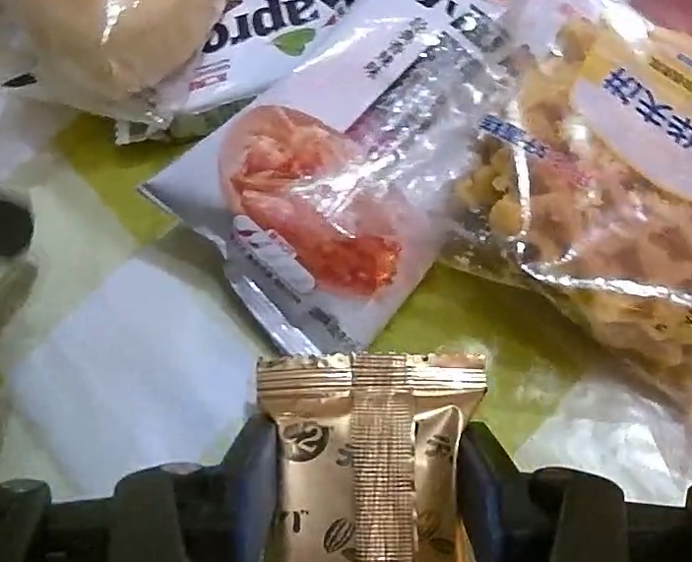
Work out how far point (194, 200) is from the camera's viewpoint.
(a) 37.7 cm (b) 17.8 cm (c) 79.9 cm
(b)
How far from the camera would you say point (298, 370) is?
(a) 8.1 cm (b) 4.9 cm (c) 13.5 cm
(c)
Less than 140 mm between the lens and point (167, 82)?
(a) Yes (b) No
(b)
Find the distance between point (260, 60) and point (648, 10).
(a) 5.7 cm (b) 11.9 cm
(b)
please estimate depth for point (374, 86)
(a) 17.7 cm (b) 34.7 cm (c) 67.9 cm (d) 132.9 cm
(a)
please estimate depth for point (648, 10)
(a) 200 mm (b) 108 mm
(a)
